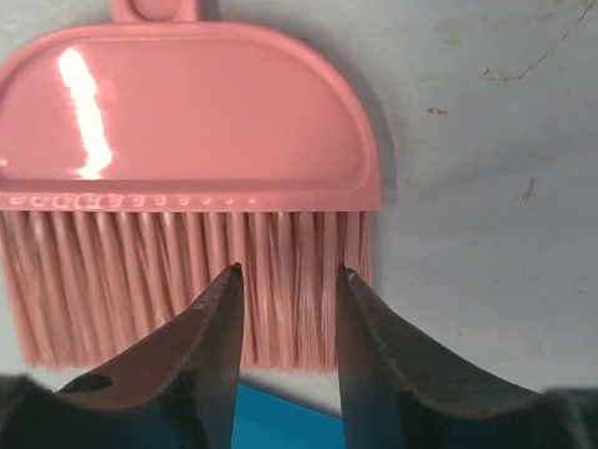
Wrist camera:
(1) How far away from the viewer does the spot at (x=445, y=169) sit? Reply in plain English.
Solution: The range from the camera to the spot at (x=445, y=169) is 159 mm.
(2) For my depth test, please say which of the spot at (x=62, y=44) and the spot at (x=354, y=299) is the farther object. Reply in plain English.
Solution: Looking at the spot at (x=62, y=44) and the spot at (x=354, y=299), the one further back is the spot at (x=62, y=44).
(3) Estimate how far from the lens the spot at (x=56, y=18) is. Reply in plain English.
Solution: The estimated depth of the spot at (x=56, y=18) from the camera is 147 mm.
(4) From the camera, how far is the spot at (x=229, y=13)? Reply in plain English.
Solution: Measured from the camera, the spot at (x=229, y=13) is 145 mm away.
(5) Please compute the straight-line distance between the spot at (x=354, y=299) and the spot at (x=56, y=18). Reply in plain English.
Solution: distance from the spot at (x=354, y=299) to the spot at (x=56, y=18) is roughly 113 mm
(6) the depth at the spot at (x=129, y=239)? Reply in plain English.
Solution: The spot at (x=129, y=239) has a depth from the camera of 165 mm.
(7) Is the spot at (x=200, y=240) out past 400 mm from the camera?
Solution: no
